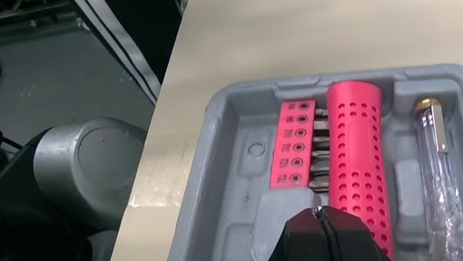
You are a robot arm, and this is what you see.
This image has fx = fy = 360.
Which border of the frame, left or right, lies nearest the pink perforated handle?
Answer: right
Would the pink perforated handle be left of centre in a horizontally flipped copy of this image?
Answer: yes
